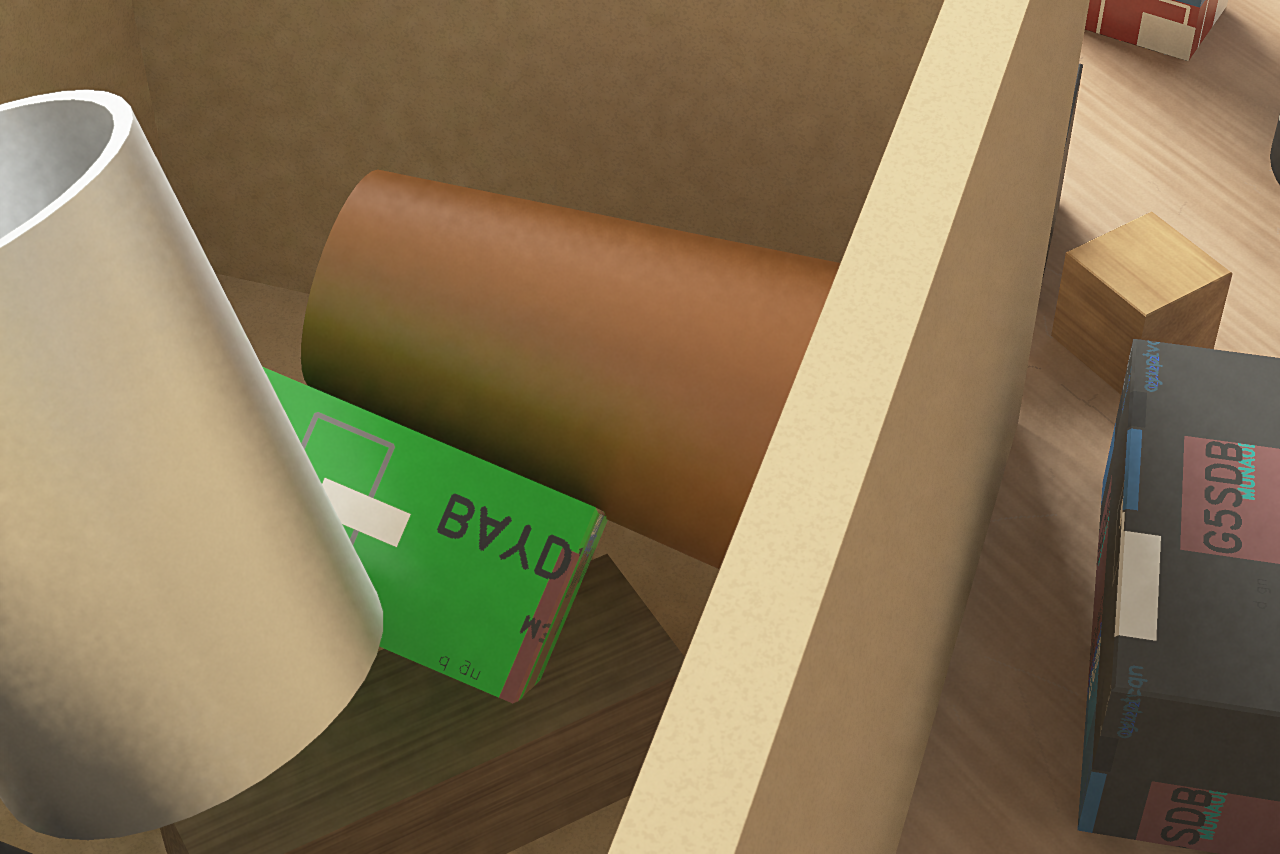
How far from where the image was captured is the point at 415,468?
41.9cm

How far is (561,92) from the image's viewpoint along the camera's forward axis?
551 millimetres

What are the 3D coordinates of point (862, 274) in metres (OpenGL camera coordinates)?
(0.032, 0.022, -0.308)

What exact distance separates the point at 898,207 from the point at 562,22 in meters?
0.23

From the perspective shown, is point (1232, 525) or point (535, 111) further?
point (535, 111)

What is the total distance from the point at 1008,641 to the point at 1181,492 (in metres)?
0.06

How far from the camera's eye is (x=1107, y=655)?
0.49 meters

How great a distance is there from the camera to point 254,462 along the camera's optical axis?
1.145ft

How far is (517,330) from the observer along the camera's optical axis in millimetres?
450

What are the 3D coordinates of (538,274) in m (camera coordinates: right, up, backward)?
(-0.021, 0.032, -0.452)

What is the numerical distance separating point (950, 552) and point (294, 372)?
8.90 inches

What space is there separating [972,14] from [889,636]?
0.340 feet

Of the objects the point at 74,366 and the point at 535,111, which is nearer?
the point at 74,366

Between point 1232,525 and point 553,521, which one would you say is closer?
point 553,521

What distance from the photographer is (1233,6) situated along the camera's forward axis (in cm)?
74.0

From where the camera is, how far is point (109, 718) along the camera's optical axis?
0.34 meters

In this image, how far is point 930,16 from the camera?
1.645 feet

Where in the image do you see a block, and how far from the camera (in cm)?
(465, 749), 47.1 cm
